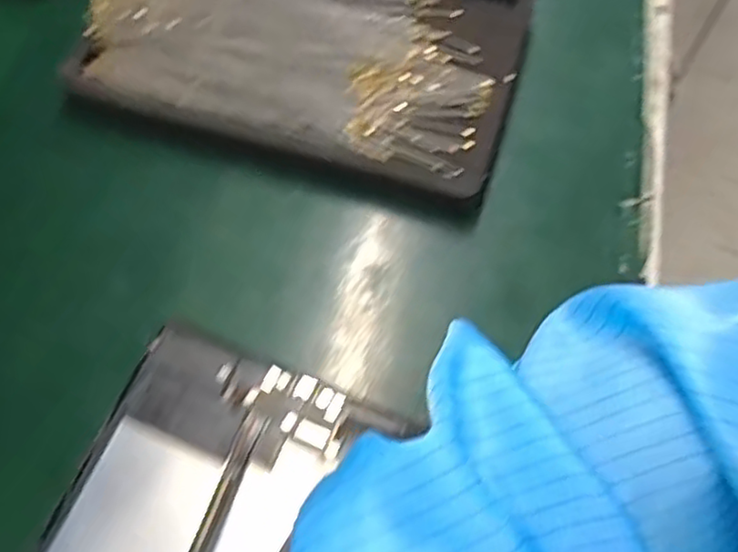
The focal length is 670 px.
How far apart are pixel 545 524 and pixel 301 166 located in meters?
0.230

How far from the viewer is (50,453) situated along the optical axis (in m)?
0.311

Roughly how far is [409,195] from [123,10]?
0.678 ft

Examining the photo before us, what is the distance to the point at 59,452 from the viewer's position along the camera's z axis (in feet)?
1.013

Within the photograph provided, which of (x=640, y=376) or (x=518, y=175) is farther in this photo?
(x=518, y=175)

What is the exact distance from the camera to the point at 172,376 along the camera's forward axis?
0.969 ft

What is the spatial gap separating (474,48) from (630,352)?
0.794ft

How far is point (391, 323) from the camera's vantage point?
0.338 m

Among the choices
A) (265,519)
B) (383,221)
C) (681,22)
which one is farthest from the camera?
(681,22)

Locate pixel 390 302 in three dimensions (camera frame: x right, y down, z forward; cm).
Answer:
(1.1, 1.3, 34.0)

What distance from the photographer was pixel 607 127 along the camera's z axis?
38.0 cm

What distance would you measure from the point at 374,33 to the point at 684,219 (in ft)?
3.279

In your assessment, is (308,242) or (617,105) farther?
(617,105)

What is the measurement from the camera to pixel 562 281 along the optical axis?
34.6 cm

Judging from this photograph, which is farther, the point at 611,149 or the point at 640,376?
the point at 611,149

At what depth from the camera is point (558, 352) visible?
21.3 centimetres

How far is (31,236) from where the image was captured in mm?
357

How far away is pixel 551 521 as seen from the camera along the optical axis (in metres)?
0.177

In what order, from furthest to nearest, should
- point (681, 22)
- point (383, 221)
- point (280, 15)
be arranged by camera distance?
1. point (681, 22)
2. point (280, 15)
3. point (383, 221)

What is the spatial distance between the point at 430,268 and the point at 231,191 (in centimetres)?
11.3

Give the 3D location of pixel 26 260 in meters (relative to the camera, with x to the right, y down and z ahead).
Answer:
(-0.183, -0.008, 0.351)

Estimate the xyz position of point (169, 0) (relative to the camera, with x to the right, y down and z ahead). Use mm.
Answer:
(-120, -166, 391)

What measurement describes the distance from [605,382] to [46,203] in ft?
1.005
